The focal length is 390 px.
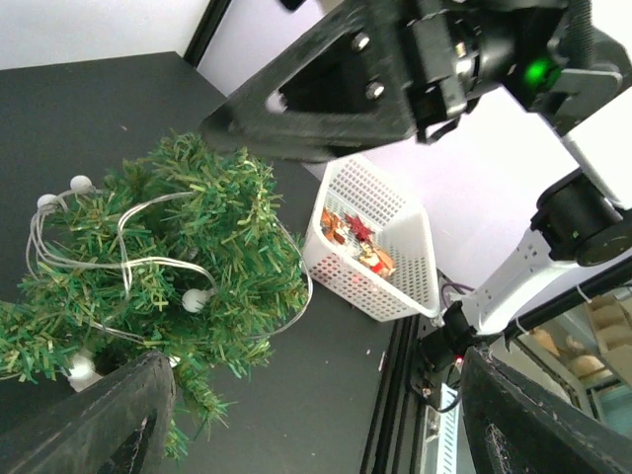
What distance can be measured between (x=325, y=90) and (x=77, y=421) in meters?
0.181

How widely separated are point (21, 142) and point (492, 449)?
0.588 metres

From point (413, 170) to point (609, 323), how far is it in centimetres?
201.8

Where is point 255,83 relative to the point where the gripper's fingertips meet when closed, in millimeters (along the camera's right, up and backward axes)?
(-26, 96, -60)

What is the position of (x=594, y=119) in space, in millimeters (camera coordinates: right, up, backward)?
(204, 88, -283)

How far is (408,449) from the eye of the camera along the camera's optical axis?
0.557 m

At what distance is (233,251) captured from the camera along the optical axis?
0.800 feet

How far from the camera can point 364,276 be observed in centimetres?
59.5

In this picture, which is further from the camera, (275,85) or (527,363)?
(527,363)

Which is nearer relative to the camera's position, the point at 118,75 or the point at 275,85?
the point at 275,85

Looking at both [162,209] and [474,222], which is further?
[474,222]

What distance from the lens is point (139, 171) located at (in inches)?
10.35

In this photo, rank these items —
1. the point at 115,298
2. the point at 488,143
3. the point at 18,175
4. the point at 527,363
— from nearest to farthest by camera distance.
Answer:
the point at 115,298 < the point at 18,175 < the point at 488,143 < the point at 527,363

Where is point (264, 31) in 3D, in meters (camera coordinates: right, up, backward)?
(-0.115, 0.449, -0.831)

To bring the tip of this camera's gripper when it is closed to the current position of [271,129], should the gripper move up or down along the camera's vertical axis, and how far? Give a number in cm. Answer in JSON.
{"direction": "up", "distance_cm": 7.8}

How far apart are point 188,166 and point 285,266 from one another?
0.092 metres

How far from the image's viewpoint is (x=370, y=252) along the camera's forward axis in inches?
31.51

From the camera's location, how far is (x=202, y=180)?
0.201 meters

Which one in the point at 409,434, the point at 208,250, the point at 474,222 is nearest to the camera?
the point at 208,250

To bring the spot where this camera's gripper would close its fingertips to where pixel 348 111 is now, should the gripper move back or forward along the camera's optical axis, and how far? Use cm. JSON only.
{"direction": "forward", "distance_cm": 8.7}

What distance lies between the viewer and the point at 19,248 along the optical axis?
400 millimetres

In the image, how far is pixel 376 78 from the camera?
0.559ft

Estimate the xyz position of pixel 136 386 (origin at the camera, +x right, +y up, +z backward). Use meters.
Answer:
(-0.037, -0.030, -0.078)

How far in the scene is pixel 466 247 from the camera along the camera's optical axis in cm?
92.5

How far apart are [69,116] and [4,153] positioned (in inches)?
4.80

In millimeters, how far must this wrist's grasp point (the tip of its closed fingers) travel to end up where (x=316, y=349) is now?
489

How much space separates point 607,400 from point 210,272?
3.286m
